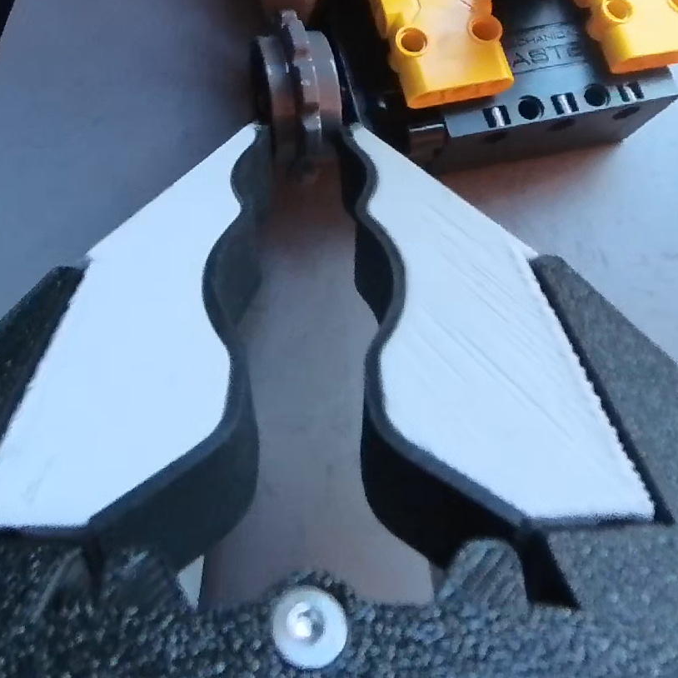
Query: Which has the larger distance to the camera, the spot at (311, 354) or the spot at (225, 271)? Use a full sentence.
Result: Depth comparison of the spot at (311, 354) and the spot at (225, 271): the farther is the spot at (311, 354).
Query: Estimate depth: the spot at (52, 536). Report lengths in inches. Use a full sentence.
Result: The spot at (52, 536) has a depth from the camera of 3 in.
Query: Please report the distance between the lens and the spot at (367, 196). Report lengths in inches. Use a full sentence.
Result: The camera is separated from the spot at (367, 196) by 4 in.
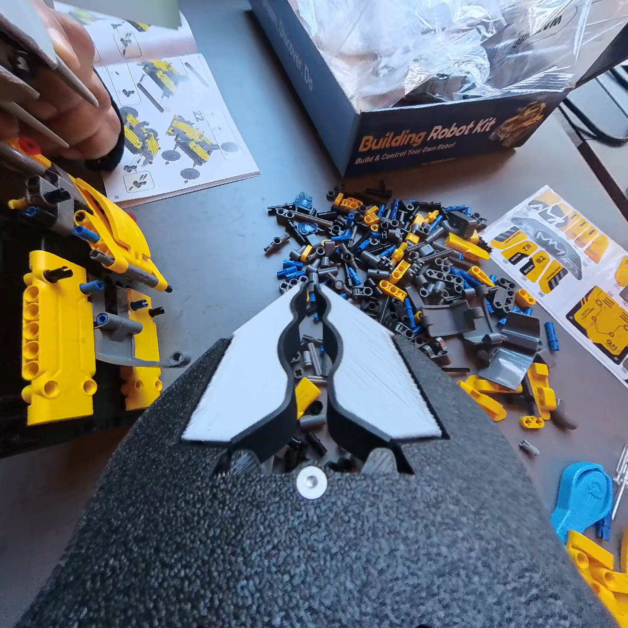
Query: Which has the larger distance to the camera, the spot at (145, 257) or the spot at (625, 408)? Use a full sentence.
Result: Depth comparison of the spot at (145, 257) and the spot at (625, 408): the farther is the spot at (625, 408).
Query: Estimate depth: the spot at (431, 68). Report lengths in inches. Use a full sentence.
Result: The spot at (431, 68) has a depth from the camera of 9 in.
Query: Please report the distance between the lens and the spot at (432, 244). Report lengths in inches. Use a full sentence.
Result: The camera is separated from the spot at (432, 244) by 9 in.
